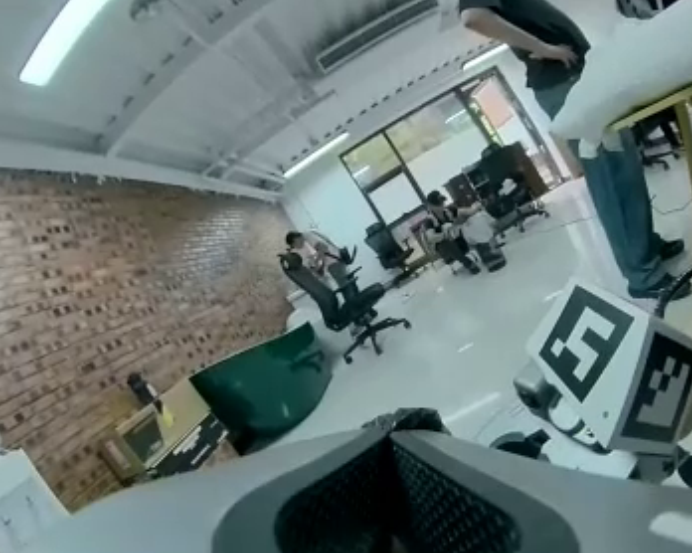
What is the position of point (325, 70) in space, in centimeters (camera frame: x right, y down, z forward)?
(-26.9, -223.6, 292.6)

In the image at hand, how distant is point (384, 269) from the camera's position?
5279mm

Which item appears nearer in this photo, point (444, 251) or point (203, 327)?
point (203, 327)

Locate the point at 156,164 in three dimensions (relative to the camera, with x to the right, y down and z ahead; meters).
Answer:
(-2.129, -1.246, 3.011)

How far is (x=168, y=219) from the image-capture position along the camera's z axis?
2.732 meters

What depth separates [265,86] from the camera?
2991 mm

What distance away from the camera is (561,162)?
4588 millimetres

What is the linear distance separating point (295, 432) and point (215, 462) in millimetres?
604

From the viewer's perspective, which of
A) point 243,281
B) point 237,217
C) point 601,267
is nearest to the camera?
point 601,267

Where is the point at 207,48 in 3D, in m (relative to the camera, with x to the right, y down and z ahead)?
(-1.114, -1.766, 1.951)

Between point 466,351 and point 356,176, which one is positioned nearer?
point 466,351

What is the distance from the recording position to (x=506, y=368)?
1188 millimetres

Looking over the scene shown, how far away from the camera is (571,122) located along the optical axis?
0.575 metres

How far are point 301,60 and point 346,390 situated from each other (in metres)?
3.294

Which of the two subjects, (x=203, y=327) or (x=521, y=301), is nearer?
(x=521, y=301)

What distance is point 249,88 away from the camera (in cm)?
288.3

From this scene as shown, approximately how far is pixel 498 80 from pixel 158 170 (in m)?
5.666

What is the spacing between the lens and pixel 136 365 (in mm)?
1724

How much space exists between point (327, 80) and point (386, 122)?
1949 mm

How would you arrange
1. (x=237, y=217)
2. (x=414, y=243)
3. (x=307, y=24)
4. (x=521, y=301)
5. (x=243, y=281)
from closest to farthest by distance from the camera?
1. (x=521, y=301)
2. (x=307, y=24)
3. (x=243, y=281)
4. (x=237, y=217)
5. (x=414, y=243)

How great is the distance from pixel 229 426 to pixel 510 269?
2588 mm

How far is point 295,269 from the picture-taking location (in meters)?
2.666

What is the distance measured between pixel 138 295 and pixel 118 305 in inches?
8.19
